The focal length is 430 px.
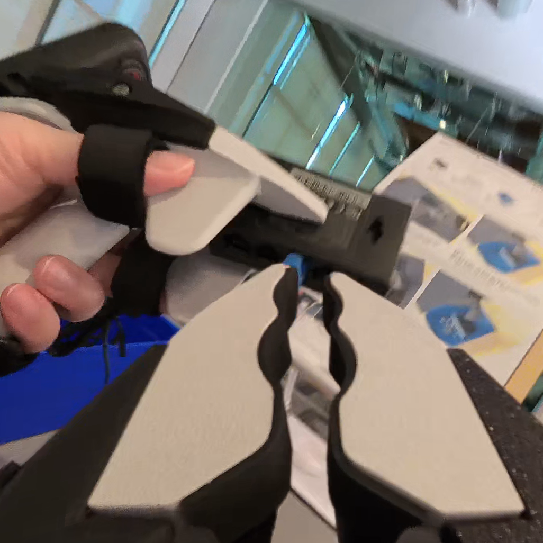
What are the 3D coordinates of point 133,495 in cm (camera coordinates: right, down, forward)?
(-2.0, 3.4, 6.3)

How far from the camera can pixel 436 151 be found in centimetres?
66.5

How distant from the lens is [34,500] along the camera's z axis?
6.3 centimetres

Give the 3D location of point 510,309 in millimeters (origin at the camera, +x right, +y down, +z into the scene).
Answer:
(293, 49, 490)

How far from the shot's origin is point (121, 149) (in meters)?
0.158

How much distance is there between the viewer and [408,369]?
0.084 meters

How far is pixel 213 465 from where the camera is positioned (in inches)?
2.61

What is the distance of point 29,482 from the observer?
0.066m

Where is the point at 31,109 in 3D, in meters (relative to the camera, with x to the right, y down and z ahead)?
(-0.093, -0.062, 0.184)

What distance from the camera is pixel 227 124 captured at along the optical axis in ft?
12.507

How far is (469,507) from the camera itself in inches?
2.26

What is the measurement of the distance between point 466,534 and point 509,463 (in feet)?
0.051

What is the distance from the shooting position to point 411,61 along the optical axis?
3.698m
